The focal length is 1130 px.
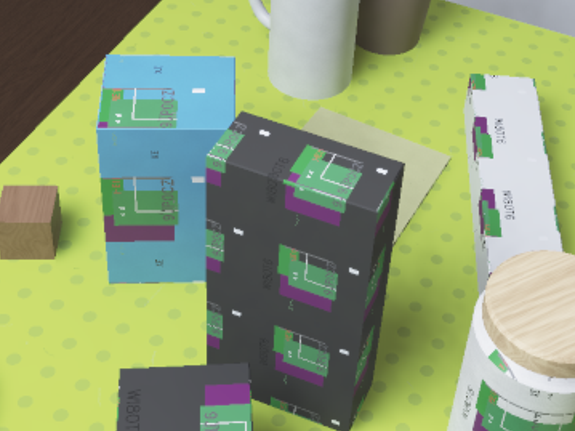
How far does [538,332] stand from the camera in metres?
0.522

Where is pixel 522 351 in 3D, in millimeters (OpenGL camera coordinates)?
(108, -63, -517)

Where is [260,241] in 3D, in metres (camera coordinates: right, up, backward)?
(-0.013, -0.013, -0.569)

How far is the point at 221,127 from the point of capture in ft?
2.079

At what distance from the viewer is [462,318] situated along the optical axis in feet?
2.323

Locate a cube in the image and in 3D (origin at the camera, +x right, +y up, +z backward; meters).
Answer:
[28,221], at (-0.156, -0.003, -0.708)

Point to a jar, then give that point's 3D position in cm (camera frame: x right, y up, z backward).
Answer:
(535, 382), at (11.5, -7.8, -52.4)

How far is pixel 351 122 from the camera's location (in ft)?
2.730

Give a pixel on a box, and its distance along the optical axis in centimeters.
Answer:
[298,265], 56.8 centimeters

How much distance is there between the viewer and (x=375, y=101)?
85.7 cm

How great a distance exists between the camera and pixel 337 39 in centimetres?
82.0

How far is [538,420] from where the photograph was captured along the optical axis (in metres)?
0.539

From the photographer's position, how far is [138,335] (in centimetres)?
69.1
